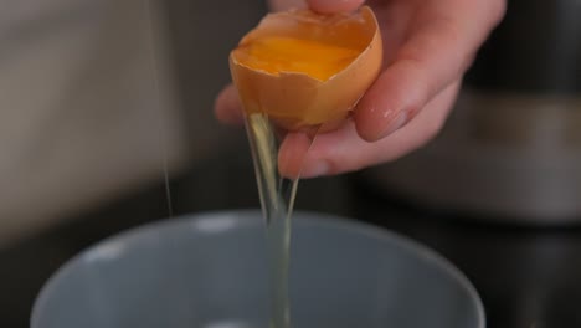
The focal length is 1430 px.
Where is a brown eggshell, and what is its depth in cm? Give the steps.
Position in the image: (306, 88)
Edges: (242, 102), (380, 35)
Span in pixels = √((380 - 242)² + (102 - 35)²) = 153 px
True span ≈ 4.4 cm
Distance from the camera = focal length × true span / span in pixels = 1430 × 4.4 / 153 = 41.1 cm
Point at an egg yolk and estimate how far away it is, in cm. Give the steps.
Position in the image: (297, 56)
Edges: (240, 54), (353, 60)
Span in pixels = √((353 - 240)² + (60 - 54)²) = 113 px
True span ≈ 3.3 cm
Distance from the camera = focal length × true span / span in pixels = 1430 × 3.3 / 113 = 41.8 cm
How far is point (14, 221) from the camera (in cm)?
60.4
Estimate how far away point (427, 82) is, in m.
0.43
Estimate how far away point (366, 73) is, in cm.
41.2
